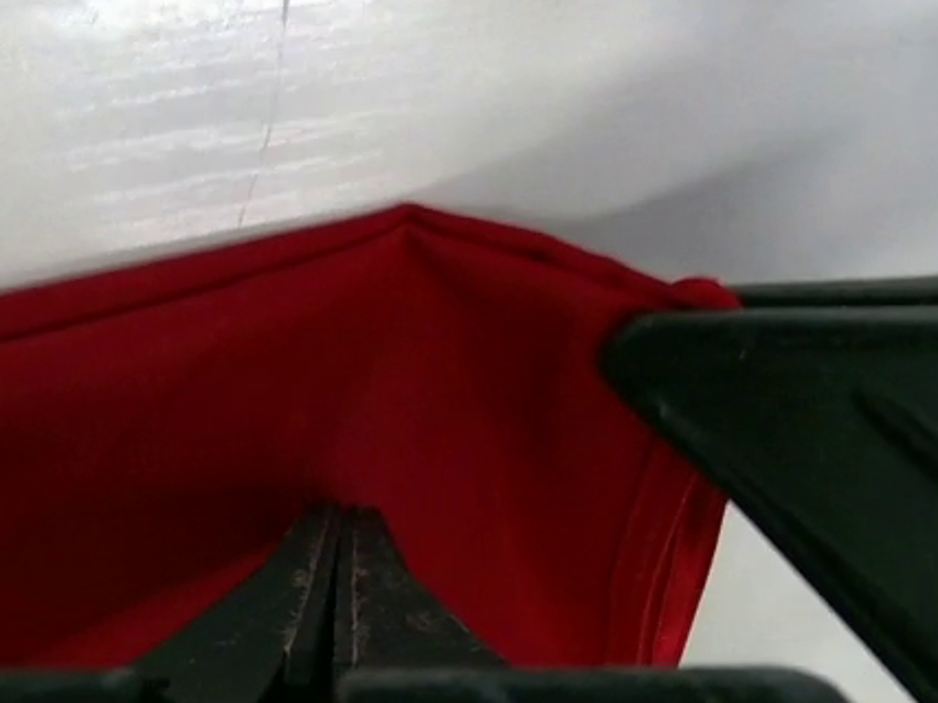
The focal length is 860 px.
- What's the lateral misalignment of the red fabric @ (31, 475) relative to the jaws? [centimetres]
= 4.4 to the left
